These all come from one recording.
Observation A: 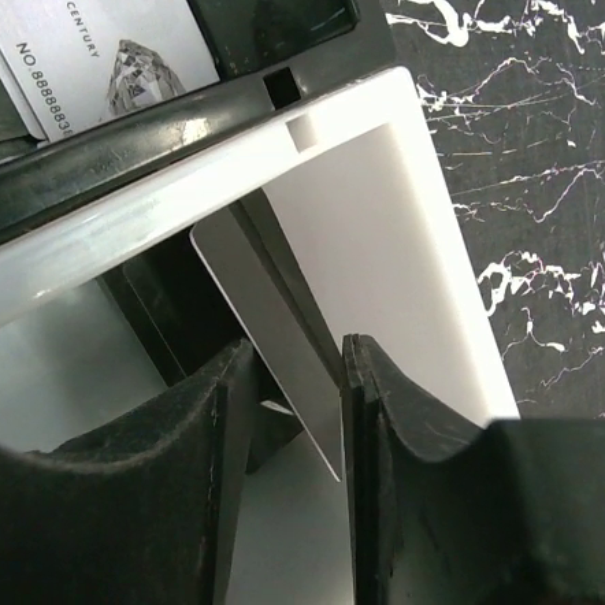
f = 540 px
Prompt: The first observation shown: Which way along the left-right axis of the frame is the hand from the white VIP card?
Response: right

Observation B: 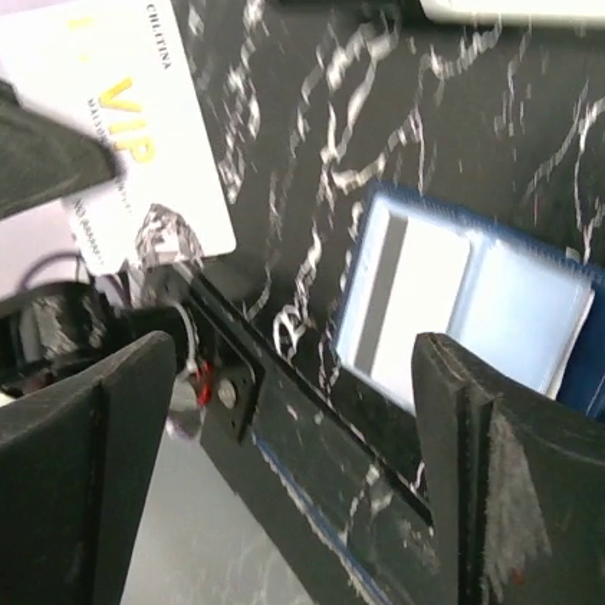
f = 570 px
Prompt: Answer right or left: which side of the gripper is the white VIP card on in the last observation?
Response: left

